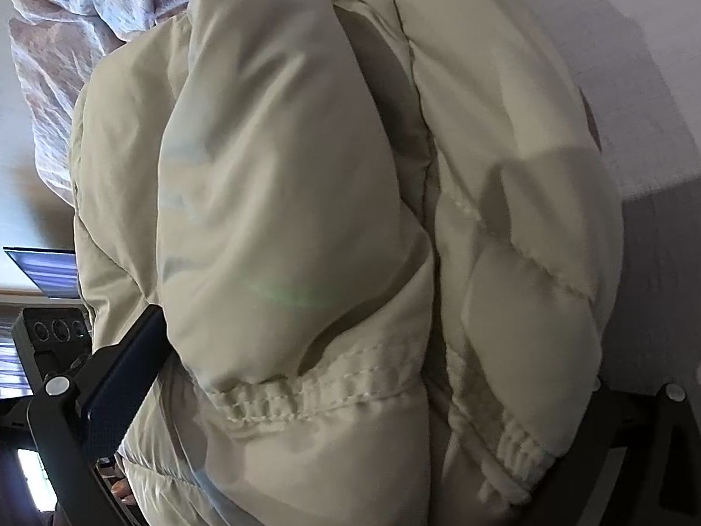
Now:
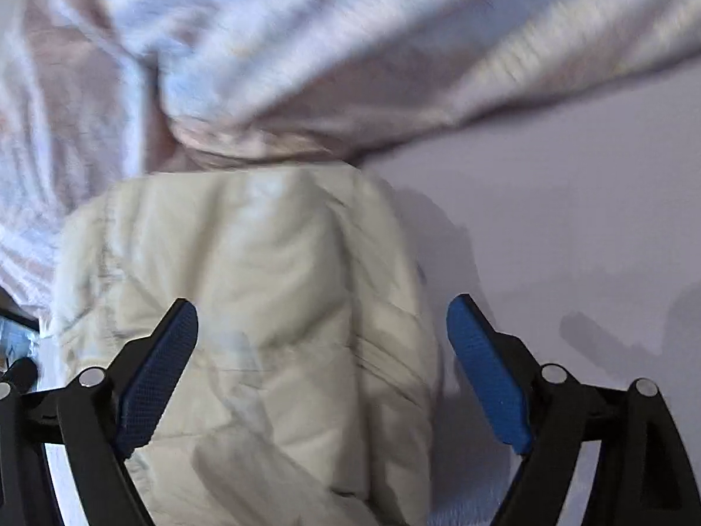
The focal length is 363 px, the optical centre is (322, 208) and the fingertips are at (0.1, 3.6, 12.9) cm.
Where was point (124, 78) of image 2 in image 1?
[87, 30]
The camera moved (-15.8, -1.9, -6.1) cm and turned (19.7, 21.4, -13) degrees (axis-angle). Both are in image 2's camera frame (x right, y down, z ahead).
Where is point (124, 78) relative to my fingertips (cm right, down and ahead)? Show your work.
Match in image 1: (87, 30)
Lens distortion: too large to triangulate
Estimated depth ≈ 26.2 cm
Right of the camera ≈ -16.9 cm
Down from the camera ≈ -11.1 cm
Offset = (right, down, depth) - fingertips = (-16.9, -11.1, 26.2) - (0.1, 3.6, 12.9) = (-17.0, -14.7, 13.3) cm
Between the fingers? no
